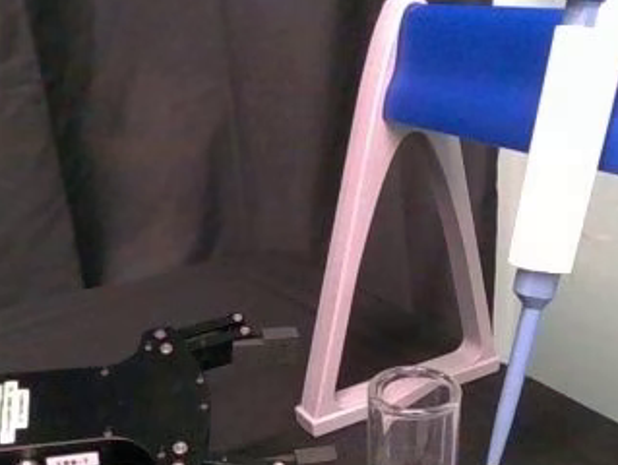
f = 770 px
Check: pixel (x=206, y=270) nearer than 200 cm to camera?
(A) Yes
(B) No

(A)

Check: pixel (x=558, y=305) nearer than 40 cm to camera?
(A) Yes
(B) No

(B)

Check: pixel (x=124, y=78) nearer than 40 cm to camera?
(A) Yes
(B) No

(B)

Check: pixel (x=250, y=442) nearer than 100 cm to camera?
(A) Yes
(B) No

(A)

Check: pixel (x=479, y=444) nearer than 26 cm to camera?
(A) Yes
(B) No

(B)

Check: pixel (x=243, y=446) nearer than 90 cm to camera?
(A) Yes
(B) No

(A)

